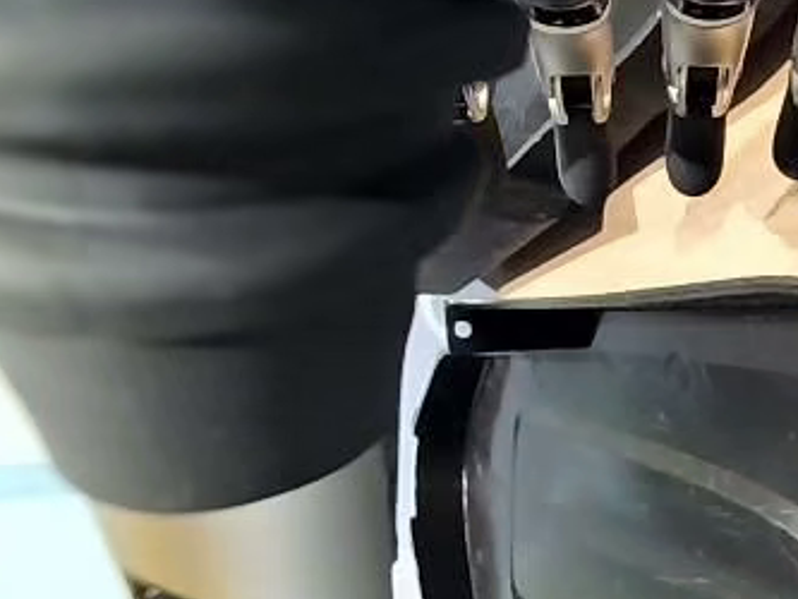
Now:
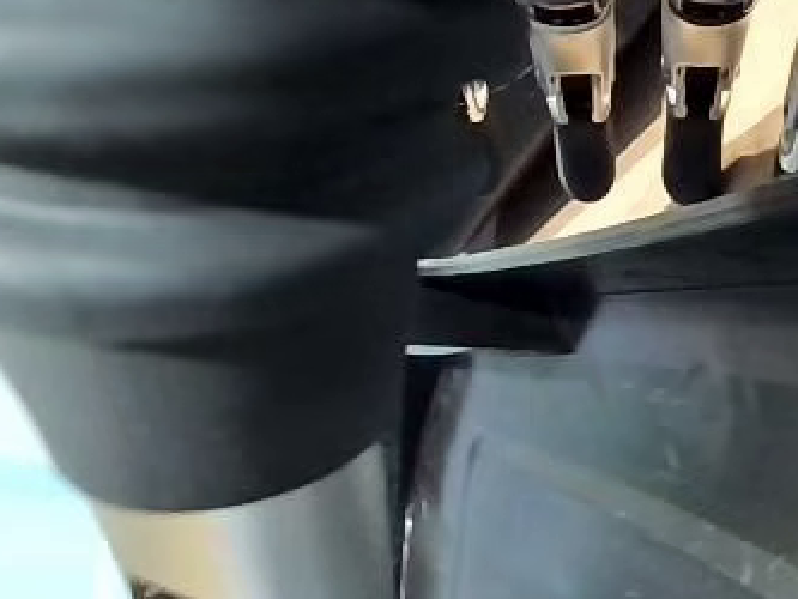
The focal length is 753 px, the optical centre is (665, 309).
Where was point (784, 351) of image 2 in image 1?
[722, 343]
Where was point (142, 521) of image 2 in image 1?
on the gripper
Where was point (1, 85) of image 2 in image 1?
on the gripper
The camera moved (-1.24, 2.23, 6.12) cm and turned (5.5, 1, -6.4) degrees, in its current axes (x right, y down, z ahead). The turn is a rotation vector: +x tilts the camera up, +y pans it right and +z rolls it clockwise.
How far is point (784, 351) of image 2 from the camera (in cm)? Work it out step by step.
Same point in image 1: (722, 343)
Lens distortion: small
Without the rotation = (722, 343) rotated by (-5.5, -1, 6.4) degrees = (701, 421)
Shift in x = 701 − 784 = -83 px
Pixels from centre = 701 − 665 = 36 px
Depth = (focal length × move right − pixels from centre × move ahead) / shift = (753 × (-1.24) − 36 × 6.12) / (-83) = (-933.72 − 220.32) / (-83) = -1154.04 / (-83) = 13.9 cm
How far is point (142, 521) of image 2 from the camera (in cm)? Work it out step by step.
Same point in image 1: it moves with the camera, so can't triangulate
Depth ≈ 6.1 cm
